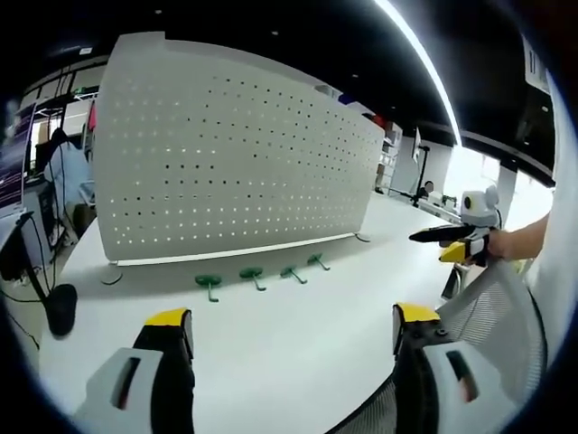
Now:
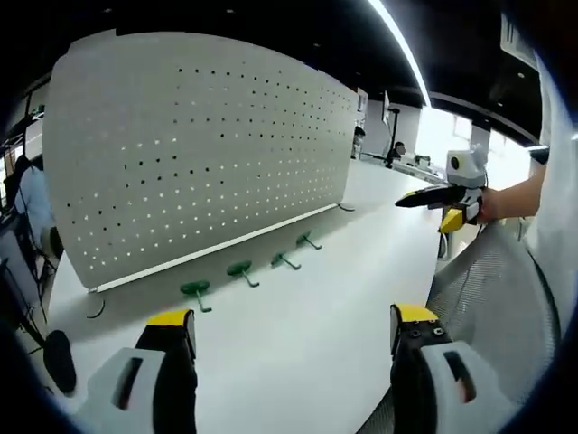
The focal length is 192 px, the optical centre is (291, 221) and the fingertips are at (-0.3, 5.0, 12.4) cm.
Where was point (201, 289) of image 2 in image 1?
[213, 283]
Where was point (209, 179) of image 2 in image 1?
[238, 191]
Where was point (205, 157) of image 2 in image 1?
[237, 171]
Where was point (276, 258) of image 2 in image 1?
[286, 270]
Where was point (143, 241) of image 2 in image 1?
[170, 232]
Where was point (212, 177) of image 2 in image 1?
[241, 190]
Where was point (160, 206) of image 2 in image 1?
[191, 206]
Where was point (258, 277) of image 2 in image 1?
[267, 283]
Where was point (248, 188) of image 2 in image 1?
[271, 205]
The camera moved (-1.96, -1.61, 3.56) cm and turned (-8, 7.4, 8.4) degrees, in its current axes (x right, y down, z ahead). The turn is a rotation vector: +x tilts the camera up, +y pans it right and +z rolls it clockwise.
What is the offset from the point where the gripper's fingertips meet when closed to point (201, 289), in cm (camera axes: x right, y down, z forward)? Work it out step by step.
Match in image 1: (213, 283)
Lens distortion: large, but it has little effect on this depth
Without the rotation = (213, 283) rotated by (8, -7.4, -8.4) degrees = (195, 270)
Shift in y = 270 − 289 = -19 px
Pixels from centre = 270 − 221 = 49 px
Depth = (focal length × move down − pixels from centre × move ahead) ÷ shift = (192 × (-1.61) − 49 × 3.56) ÷ (-19) = (-309.12 − 174.44) ÷ (-19) = -483.56 ÷ (-19) = 25.5 cm
Right of the camera ≈ -13.8 cm
Down from the camera ≈ 10.4 cm
Offset = (right, down, depth) − fingertips = (-13.8, 10.4, 25.5) − (-0.3, 5.0, 12.4) = (-13.5, 5.4, 13.1) cm
Between the fingers? no
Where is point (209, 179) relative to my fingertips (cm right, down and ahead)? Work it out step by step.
Match in image 1: (238, 191)
Lens distortion: small
Without the rotation = (238, 191) rotated by (8, -7.4, -8.4) degrees = (202, 171)
Shift in y = 171 − 179 = -8 px, too small to triangulate
Depth ≈ 27.9 cm
Right of the camera ≈ -13.1 cm
Down from the camera ≈ -6.6 cm
Offset = (right, down, depth) − fingertips = (-13.1, -6.6, 27.9) − (-0.3, 5.0, 12.4) = (-12.8, -11.6, 15.5) cm
Between the fingers? no
